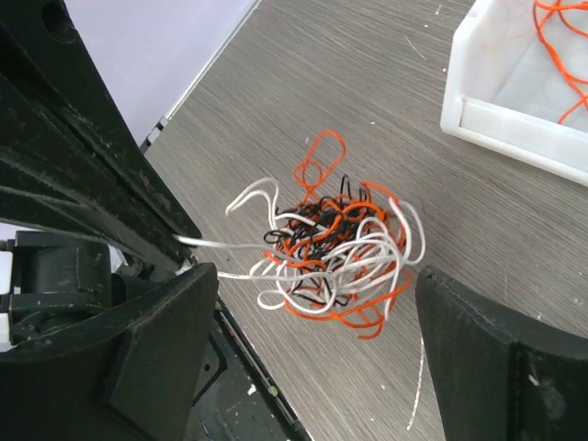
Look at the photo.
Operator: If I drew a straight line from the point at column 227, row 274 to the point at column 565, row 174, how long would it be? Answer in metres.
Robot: It comes to 0.288 m.
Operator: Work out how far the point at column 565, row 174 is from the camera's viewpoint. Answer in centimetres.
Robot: Around 22.3 cm.
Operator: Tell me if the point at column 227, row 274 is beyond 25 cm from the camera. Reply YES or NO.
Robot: YES
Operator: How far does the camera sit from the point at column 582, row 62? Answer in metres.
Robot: 0.263 m.
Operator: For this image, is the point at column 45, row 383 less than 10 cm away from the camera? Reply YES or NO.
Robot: YES
